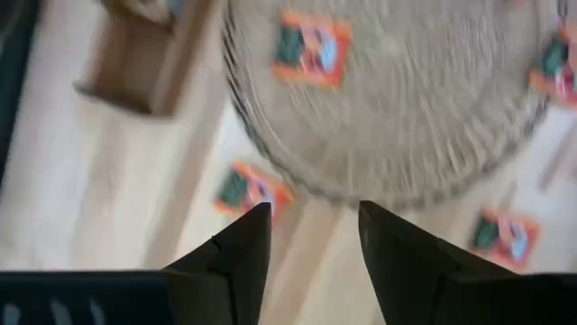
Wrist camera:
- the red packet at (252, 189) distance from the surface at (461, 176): 10 inches
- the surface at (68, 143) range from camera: 13 inches
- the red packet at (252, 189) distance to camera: 14 inches
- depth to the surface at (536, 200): 14 inches
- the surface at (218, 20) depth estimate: 13 inches
